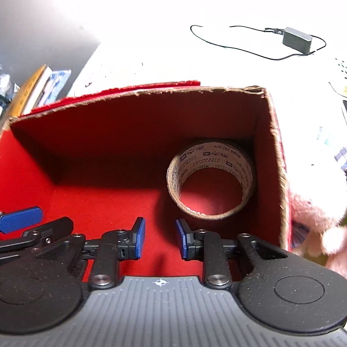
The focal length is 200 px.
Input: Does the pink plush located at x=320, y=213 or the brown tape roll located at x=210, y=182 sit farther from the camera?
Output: brown tape roll
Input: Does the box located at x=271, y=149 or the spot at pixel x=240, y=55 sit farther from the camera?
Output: spot at pixel x=240, y=55
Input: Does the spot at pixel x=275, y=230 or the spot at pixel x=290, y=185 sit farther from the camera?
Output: spot at pixel x=290, y=185
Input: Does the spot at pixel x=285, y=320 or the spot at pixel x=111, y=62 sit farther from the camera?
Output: spot at pixel x=111, y=62
